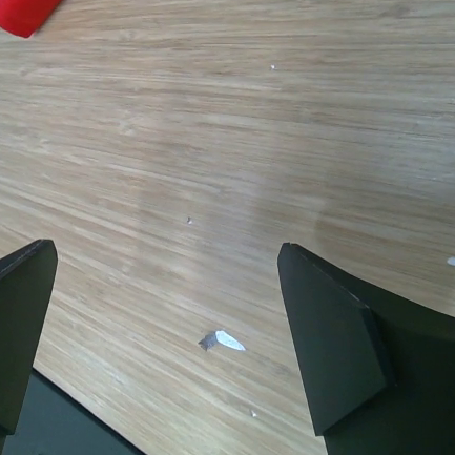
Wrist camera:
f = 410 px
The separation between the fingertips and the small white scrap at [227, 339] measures 7.8 centimetres.
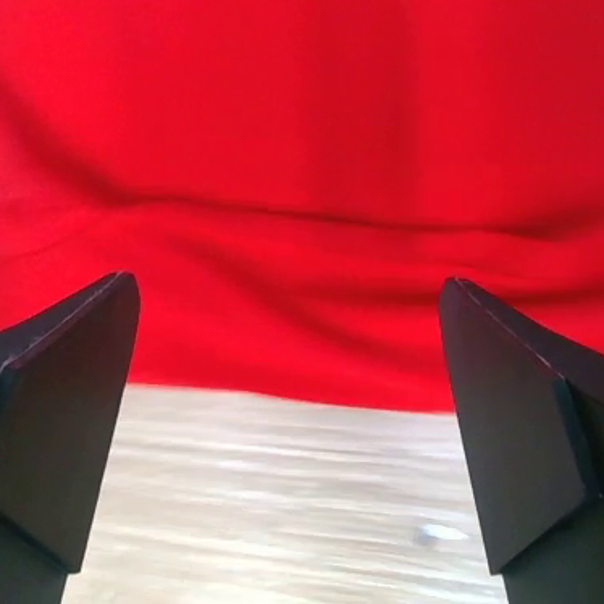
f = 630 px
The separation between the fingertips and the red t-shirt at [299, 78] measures 16.8 centimetres.
